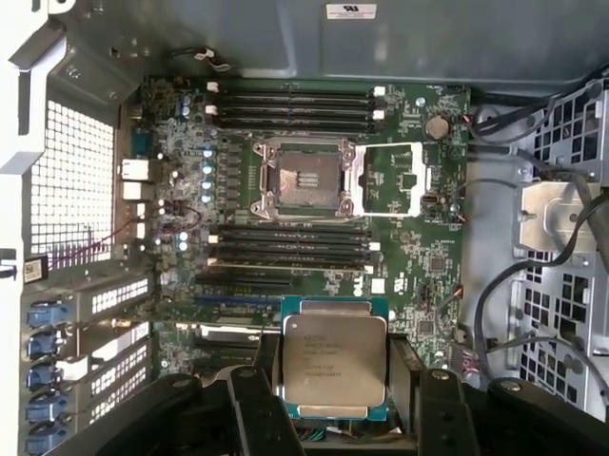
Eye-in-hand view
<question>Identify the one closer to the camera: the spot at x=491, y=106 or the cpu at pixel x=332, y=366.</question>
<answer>The cpu at pixel x=332, y=366 sits closer.</answer>
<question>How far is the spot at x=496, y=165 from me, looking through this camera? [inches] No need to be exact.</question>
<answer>14 inches, roughly.</answer>
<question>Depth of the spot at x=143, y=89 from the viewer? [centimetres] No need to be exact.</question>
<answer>Maybe 35 centimetres.</answer>
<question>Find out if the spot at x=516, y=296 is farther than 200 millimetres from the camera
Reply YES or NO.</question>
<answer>YES</answer>
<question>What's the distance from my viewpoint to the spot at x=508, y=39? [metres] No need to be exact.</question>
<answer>About 0.26 metres.</answer>
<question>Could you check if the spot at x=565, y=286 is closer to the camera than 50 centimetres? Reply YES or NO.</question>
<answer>YES</answer>
